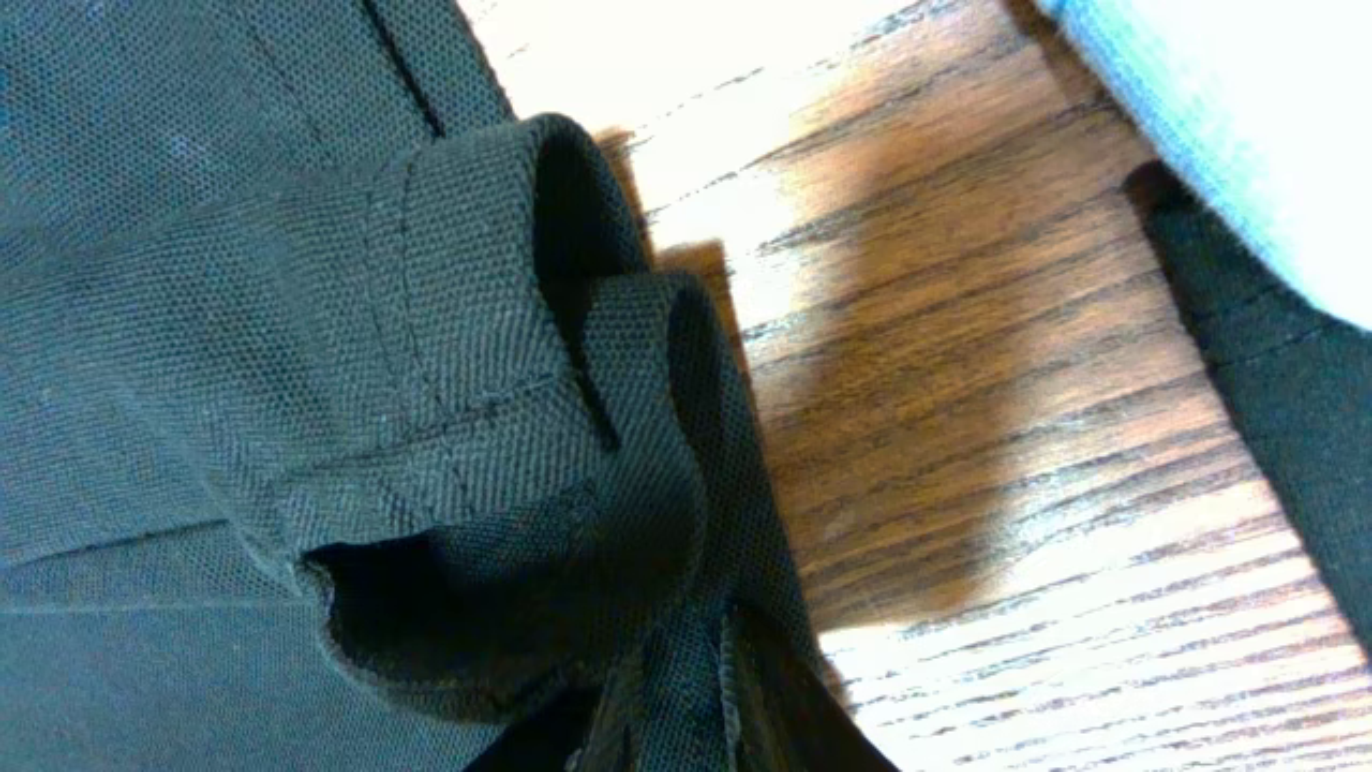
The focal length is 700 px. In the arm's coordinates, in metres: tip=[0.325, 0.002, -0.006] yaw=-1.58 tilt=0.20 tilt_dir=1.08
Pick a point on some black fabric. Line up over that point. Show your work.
Black fabric: pixel (1289, 357)
Going straight down, the gripper lands at: (678, 638)
Error right in the image ≈ 0.063 m
Error up in the image ≈ 0.044 m
Image right, in the arm's axes = (cos(yaw), sin(yaw)) = (cos(-1.58), sin(-1.58)) = (-0.009, -1.000)
Image up, in the arm's axes = (-sin(yaw), cos(yaw)) = (1.000, -0.009)
Move = error right × image right + error up × image up = 0.063 × (-0.009, -1.000) + 0.044 × (1.000, -0.009) = (0.043, -0.063) m
New position = tip + move = (0.325, 0.002) + (0.043, -0.063) = (0.368, -0.061) m
Length of the move = √(0.043² + (-0.063)²) = 0.076 m
Lined up before the move (within 0.02 m)? 0.076 ≥ 0.02, so no
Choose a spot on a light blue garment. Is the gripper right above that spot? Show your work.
Light blue garment: pixel (1235, 73)
Going straight down, the gripper lands at: (678, 638)
Error right in the image ≈ 0.048 m
Error up in the image ≈ 0.069 m
Image right, in the arm's axes = (cos(yaw), sin(yaw)) = (cos(-1.58), sin(-1.58)) = (-0.009, -1.000)
Image up, in the arm's axes = (-sin(yaw), cos(yaw)) = (1.000, -0.009)
Move = error right × image right + error up × image up = 0.048 × (-0.009, -1.000) + 0.069 × (1.000, -0.009) = (0.069, -0.049) m
New position = tip + move = (0.325, 0.002) + (0.069, -0.049) = (0.394, -0.047) m
Length of the move = √(0.069² + (-0.049)²) = 0.085 m
Lined up (within 0.02 m)? 0.085 ≥ 0.02, so no
